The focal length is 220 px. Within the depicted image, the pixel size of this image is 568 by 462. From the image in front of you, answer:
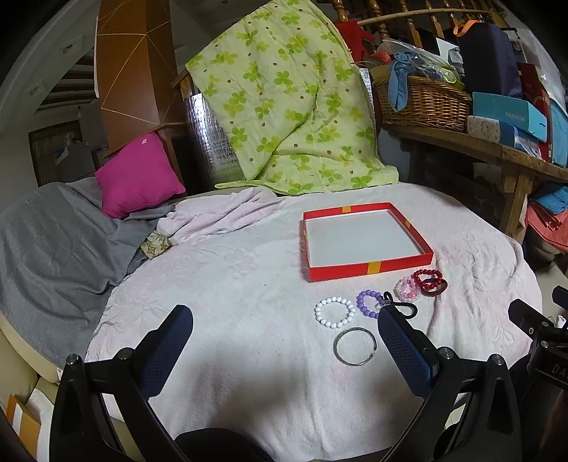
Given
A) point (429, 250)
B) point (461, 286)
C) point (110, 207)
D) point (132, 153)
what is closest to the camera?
point (461, 286)

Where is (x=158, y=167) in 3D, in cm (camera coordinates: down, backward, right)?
(-32.4, -77.9, -53.6)

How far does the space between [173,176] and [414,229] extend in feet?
2.959

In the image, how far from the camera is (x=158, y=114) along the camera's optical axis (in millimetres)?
777

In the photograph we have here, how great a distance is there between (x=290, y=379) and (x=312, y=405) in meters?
0.051

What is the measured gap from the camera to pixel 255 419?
0.701 feet

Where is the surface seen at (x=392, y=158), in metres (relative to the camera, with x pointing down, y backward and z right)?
(-0.502, -1.099, 0.645)

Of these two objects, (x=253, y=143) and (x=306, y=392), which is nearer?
(x=306, y=392)

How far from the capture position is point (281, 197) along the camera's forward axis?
0.895 metres

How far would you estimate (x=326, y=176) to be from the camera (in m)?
0.926

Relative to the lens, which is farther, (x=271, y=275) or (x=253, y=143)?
(x=253, y=143)

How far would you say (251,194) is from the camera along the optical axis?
29.76 inches

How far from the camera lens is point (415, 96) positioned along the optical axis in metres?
0.583

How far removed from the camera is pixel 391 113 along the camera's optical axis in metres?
0.745

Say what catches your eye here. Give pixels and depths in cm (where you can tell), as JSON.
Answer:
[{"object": "white bead bracelet", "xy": [334, 312]}, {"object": "silver bangle", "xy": [354, 345]}, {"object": "shallow red box", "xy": [369, 267], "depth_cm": 38.1}, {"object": "pale pink blanket", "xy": [220, 284], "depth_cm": 45.5}]

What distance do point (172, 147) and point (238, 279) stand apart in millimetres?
834

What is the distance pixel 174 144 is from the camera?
0.926 m

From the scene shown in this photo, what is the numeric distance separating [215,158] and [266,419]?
47.03 inches
